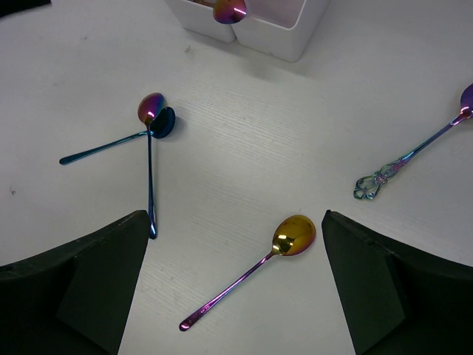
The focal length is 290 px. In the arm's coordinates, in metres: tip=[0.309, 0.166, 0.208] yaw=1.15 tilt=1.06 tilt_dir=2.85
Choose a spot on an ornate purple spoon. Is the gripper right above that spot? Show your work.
Ornate purple spoon: at (434, 138)
Going straight down, the gripper lands at: (277, 225)
Gap right in the image ≈ 0.171 m
Gap up in the image ≈ 0.088 m
Image right, in the arm's axes = (cos(yaw), sin(yaw)) = (cos(1.15), sin(1.15)) = (0.408, 0.913)
Image up, in the arm's axes = (-sin(yaw), cos(yaw)) = (-0.913, 0.408)
Move = gap right · image right + gap up · image up = 0.171 · (0.408, 0.913) + 0.088 · (-0.913, 0.408) = (-0.011, 0.192) m
Goal = tip + move = (0.309, 0.166) + (-0.011, 0.192) = (0.298, 0.358) m
Distance to move = √((-0.011)² + 0.192²) = 0.192 m
Lined up (within 0.02 m)? 0.192 ≥ 0.02, so no
